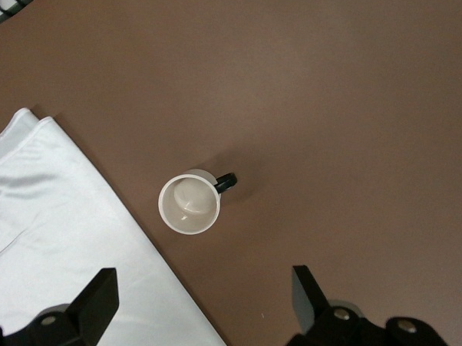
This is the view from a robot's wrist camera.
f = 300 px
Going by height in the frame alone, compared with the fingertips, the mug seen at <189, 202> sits higher.
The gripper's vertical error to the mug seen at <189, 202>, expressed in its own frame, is 2.3 inches down.
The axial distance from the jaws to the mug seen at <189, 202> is 14.9 inches.
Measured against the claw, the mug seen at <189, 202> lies left.
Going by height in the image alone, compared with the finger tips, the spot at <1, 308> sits lower.
